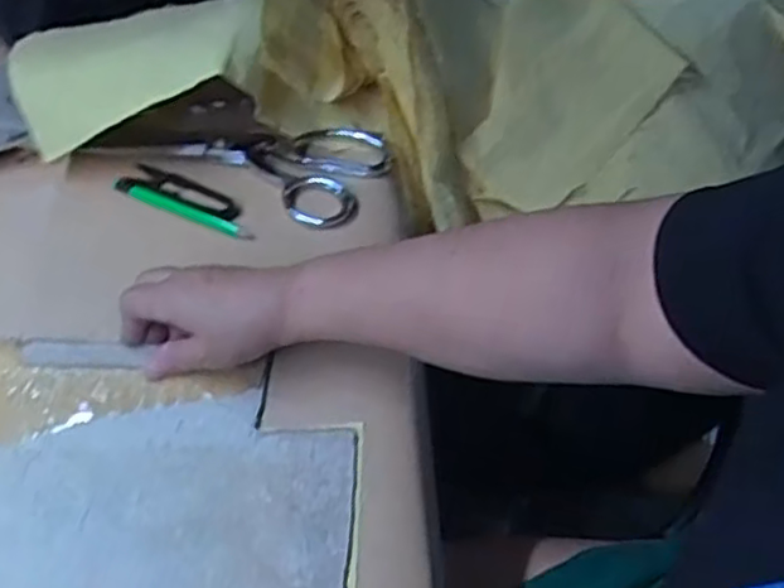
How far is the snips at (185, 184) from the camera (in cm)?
57.2
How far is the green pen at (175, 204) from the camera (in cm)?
55.1
